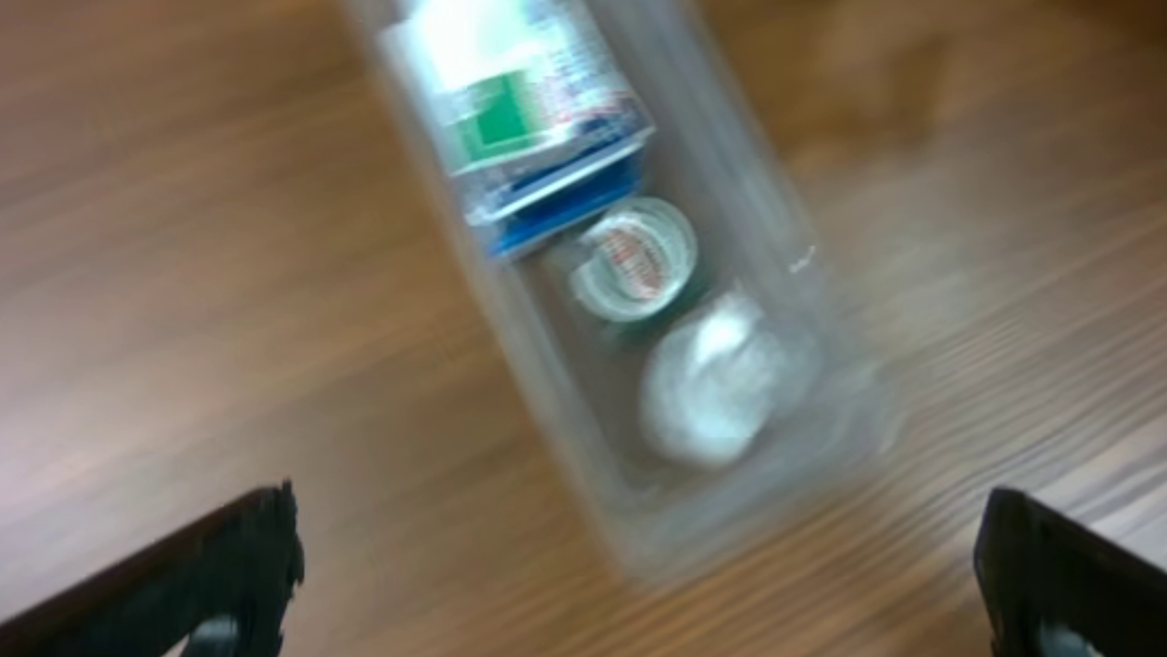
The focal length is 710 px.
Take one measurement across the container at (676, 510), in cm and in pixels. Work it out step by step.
Real size ≈ 19.2 cm
Edge pixels: (466, 271), (757, 129)
Apparent size = √((757 - 466)² + (271 - 129)²) = 324 px
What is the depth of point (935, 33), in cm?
46.5
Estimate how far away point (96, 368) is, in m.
0.346
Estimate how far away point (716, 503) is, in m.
0.376
